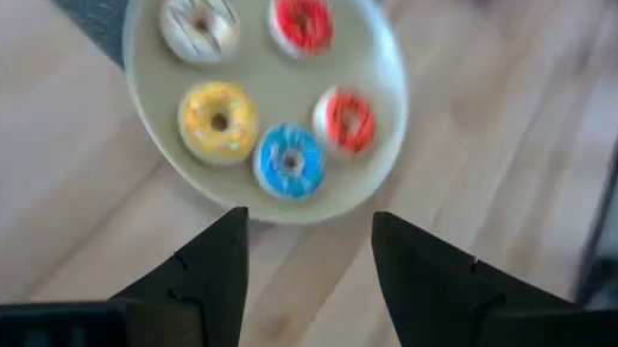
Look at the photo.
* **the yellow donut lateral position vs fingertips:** 2 inches to the left
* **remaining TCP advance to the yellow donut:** 5 inches
